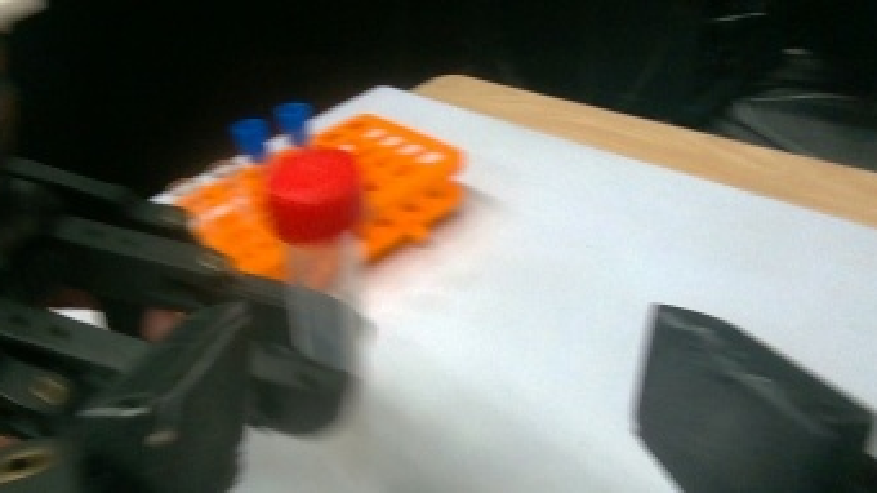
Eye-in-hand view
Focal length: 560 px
The distance from the camera to the orange rack is 38.2 cm.
The 3D distance between the orange rack at 411,163 and the red cap at 315,189 comes to 29.1 cm.
The red cap is approximately 1.7 cm in width.
Seen from the camera, the red cap lies at a depth of 10.2 cm.
